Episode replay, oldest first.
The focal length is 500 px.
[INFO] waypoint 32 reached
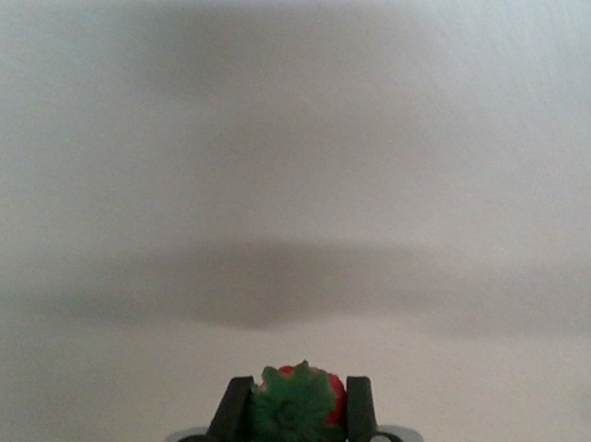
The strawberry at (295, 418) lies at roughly 135 mm from the camera.
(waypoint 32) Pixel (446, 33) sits 183 mm from the camera.
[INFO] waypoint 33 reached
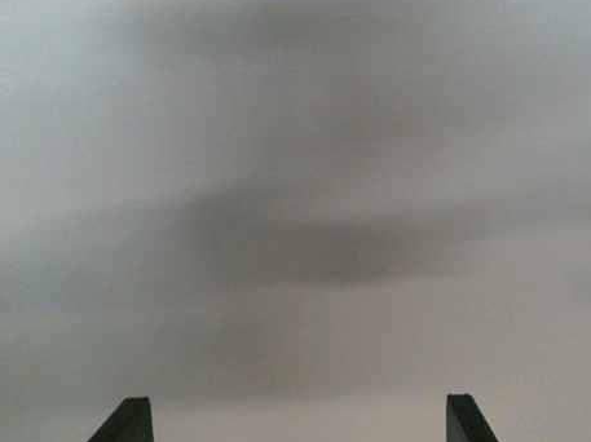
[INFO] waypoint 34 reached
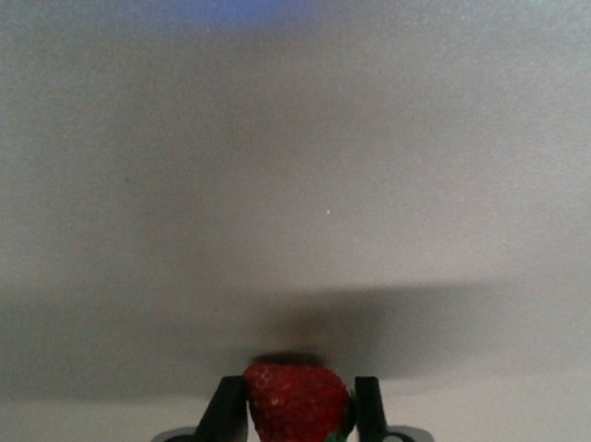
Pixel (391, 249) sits 143 mm from the camera.
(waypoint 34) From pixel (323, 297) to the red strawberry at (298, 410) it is 33 mm.
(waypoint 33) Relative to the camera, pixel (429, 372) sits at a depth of 289 mm.
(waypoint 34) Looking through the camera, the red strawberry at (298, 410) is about 146 mm away.
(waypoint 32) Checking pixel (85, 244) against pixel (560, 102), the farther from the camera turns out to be pixel (85, 244).
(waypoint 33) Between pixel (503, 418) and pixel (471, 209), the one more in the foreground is pixel (471, 209).
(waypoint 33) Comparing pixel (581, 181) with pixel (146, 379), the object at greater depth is pixel (146, 379).
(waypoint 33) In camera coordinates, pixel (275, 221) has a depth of 265 mm.
